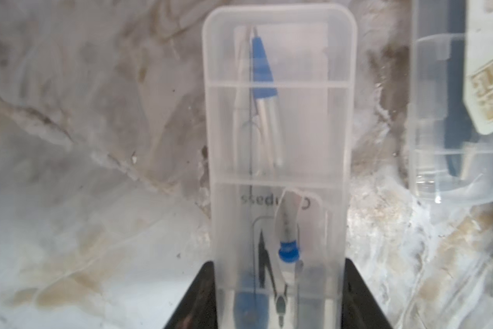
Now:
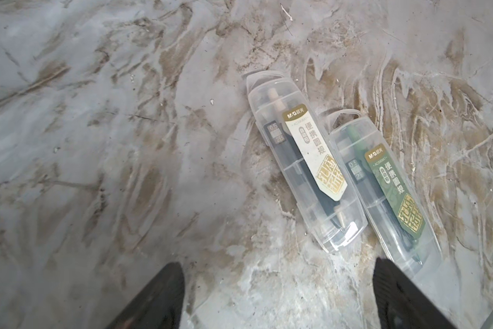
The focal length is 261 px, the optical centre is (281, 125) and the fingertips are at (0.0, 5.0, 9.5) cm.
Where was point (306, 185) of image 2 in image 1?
[438, 84]
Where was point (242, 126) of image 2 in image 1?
out of view
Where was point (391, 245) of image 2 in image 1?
out of view
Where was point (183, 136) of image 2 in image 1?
out of view
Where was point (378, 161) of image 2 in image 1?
out of view
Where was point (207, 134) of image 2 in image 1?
out of view
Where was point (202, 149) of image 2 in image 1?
out of view
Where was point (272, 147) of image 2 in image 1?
out of view
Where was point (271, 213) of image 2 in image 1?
[361, 98]
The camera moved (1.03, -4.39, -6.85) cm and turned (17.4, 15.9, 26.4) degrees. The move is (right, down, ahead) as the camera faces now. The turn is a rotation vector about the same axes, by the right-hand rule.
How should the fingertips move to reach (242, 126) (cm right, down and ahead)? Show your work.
In image 1: out of view, so can't triangulate
Depth: about 20.7 cm
Right of the camera = (x - centre x) * depth / focal length = (242 - 281) * 20.7 / 261 = -3.1 cm
Down from the camera = (y - centre y) * depth / focal length = (126 - 125) * 20.7 / 261 = 0.1 cm
Offset = (right, down, depth) - fingertips = (-3.1, 0.1, 20.7) - (0.0, 5.0, 9.5) = (-3.1, -4.9, 11.2) cm
Would the fingertips close on that exact spot? no
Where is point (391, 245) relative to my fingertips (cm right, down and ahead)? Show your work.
In image 1: out of view, so can't triangulate
Depth: about 20.2 cm
Right of the camera: about 8.5 cm
Down from the camera: about 8.7 cm
Offset = (right, down, depth) - fingertips = (8.5, 8.7, 20.2) - (0.0, 5.0, 9.5) = (8.5, 3.7, 10.7) cm
Would the fingertips close on that exact spot? no
